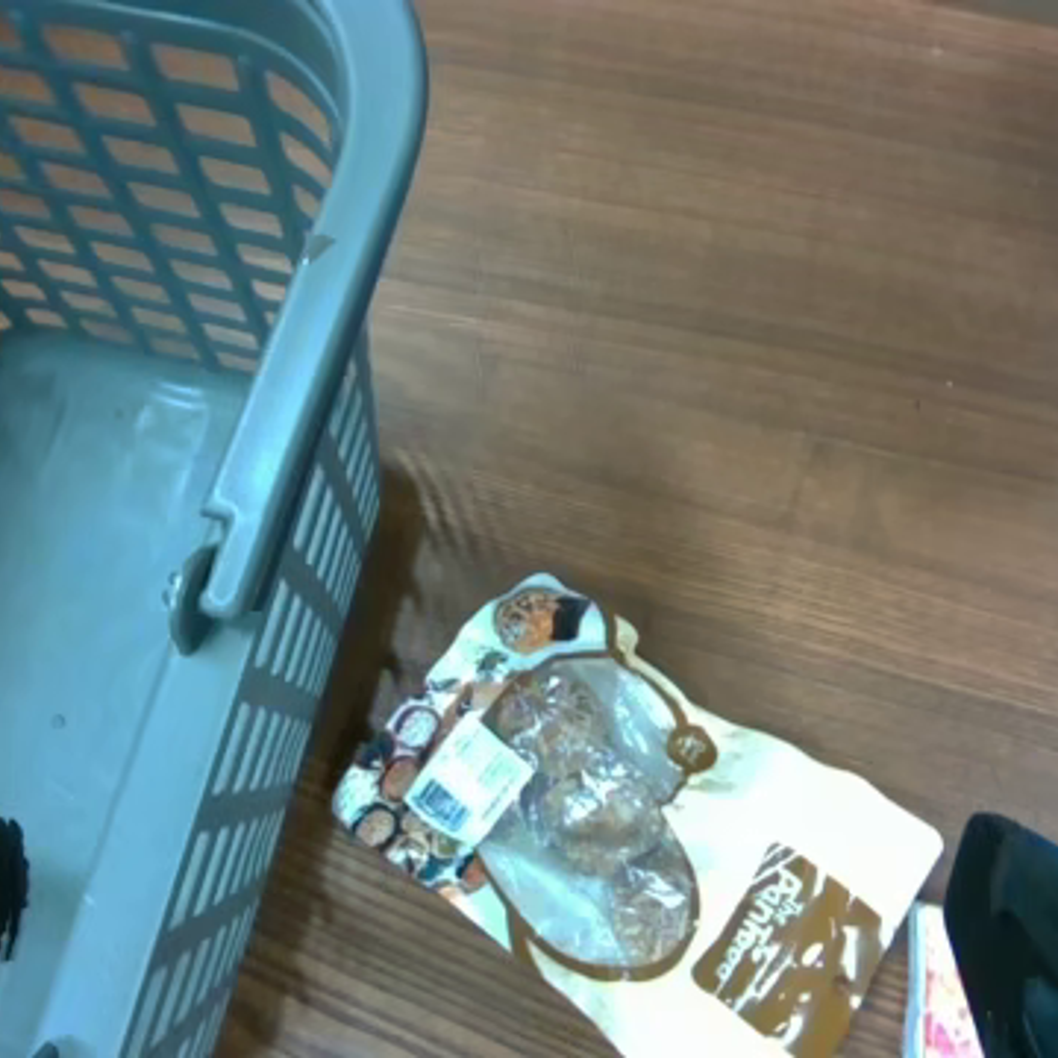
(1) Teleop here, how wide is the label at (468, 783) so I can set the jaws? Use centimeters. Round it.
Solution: 4
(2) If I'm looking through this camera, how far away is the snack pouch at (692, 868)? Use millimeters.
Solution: 401
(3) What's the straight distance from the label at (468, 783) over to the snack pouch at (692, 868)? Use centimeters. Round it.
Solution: 10
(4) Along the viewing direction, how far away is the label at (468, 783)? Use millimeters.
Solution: 418
